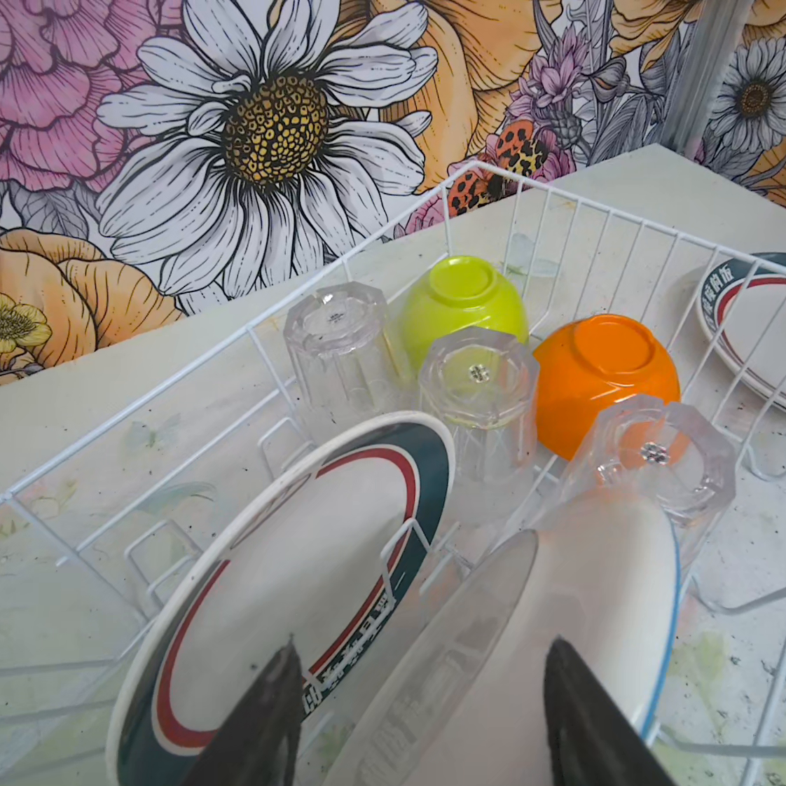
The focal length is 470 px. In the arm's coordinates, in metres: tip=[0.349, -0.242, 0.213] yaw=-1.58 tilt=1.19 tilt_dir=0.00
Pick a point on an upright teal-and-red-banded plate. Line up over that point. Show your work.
Upright teal-and-red-banded plate: pixel (293, 568)
Where the gripper would land: (437, 783)
Offset right in the image: about -0.050 m
Offset up in the image: about 0.051 m
Image right, in the arm's axes = (cos(yaw), sin(yaw)) = (cos(-1.58), sin(-1.58)) = (-0.009, -1.000)
Image up, in the arm's axes = (-sin(yaw), cos(yaw)) = (1.000, -0.009)
Move = offset right * image right + offset up * image up = -0.050 * (-0.009, -1.000) + 0.051 * (1.000, -0.009) = (0.051, 0.050) m
New position = tip + move = (0.349, -0.242) + (0.051, 0.050) = (0.400, -0.192) m
Length of the move = sqrt(0.051^2 + 0.050^2) = 0.071 m
Already lined up (within 0.02 m)? 0.071 >= 0.02, so no
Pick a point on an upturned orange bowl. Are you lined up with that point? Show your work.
Upturned orange bowl: pixel (607, 379)
Where the gripper would land: (437, 783)
Offset right in the image: about 0.115 m
Offset up in the image: about 0.185 m
Image right, in the arm's axes = (cos(yaw), sin(yaw)) = (cos(-1.58), sin(-1.58)) = (-0.009, -1.000)
Image up, in the arm's axes = (-sin(yaw), cos(yaw)) = (1.000, -0.009)
Move = offset right * image right + offset up * image up = 0.115 * (-0.009, -1.000) + 0.185 * (1.000, -0.009) = (0.184, -0.117) m
New position = tip + move = (0.349, -0.242) + (0.184, -0.117) = (0.533, -0.359) m
Length of the move = sqrt(0.184^2 + (-0.117)^2) = 0.218 m
Lined up (within 0.02 m)? 0.218 >= 0.02, so no
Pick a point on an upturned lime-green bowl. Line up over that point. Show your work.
Upturned lime-green bowl: pixel (462, 305)
Where the gripper would land: (437, 783)
Offset right in the image: about 0.027 m
Offset up in the image: about 0.251 m
Image right, in the arm's axes = (cos(yaw), sin(yaw)) = (cos(-1.58), sin(-1.58)) = (-0.009, -1.000)
Image up, in the arm's axes = (-sin(yaw), cos(yaw)) = (1.000, -0.009)
Move = offset right * image right + offset up * image up = 0.027 * (-0.009, -1.000) + 0.251 * (1.000, -0.009) = (0.251, -0.029) m
New position = tip + move = (0.349, -0.242) + (0.251, -0.029) = (0.600, -0.271) m
Length of the move = sqrt(0.251^2 + (-0.029)^2) = 0.253 m
Already lined up (within 0.02 m)? 0.253 >= 0.02, so no
